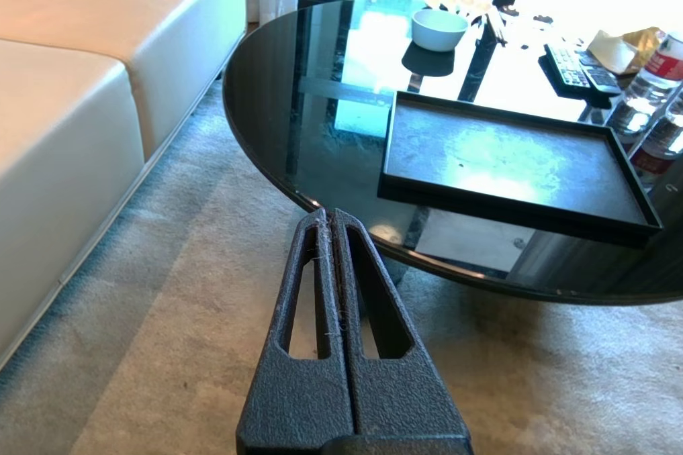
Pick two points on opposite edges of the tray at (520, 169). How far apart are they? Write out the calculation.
True size ~ 35.3 cm
Edges: (386, 146), (642, 190)
Size in pixels = sqrt((642 - 386)**2 + (190 - 146)**2) = 260 px
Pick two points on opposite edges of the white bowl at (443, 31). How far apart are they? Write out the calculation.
True size ~ 10.4 cm
Edges: (412, 24), (461, 36)
Size in pixels = sqrt((461 - 412)**2 + (36 - 24)**2) = 50 px
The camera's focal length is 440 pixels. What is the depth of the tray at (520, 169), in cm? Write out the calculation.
Depth = focal length * true size / size in pixels = 440 * 35.3 / 260 = 59.7 cm
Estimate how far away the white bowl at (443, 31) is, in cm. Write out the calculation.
Depth = focal length * true size / size in pixels = 440 * 10.4 / 50 = 91.5 cm
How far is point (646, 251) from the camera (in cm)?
53.4
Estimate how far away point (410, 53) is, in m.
0.899
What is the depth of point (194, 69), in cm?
123.7
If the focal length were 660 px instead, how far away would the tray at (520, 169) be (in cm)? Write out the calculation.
Depth = focal length * true size / size in pixels = 660 * 35.3 / 260 = 89.6 cm
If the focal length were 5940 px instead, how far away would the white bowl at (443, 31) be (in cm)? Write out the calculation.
Depth = focal length * true size / size in pixels = 5940 * 10.4 / 50 = 1235.5 cm
